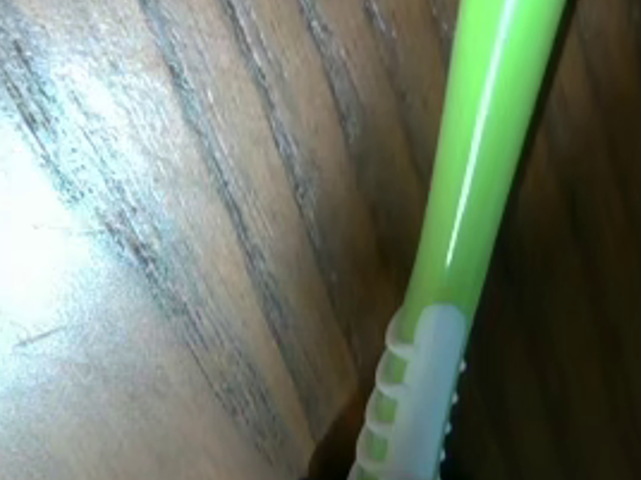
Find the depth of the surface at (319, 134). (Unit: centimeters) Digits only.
7.8
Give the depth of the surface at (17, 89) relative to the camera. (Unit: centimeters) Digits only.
7.9
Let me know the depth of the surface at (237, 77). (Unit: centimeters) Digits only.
7.7
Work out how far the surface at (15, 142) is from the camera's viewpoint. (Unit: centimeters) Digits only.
8.1
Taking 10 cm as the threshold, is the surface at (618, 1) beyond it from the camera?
no
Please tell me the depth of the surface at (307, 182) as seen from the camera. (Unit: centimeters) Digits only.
8.0
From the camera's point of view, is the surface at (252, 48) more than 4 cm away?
yes
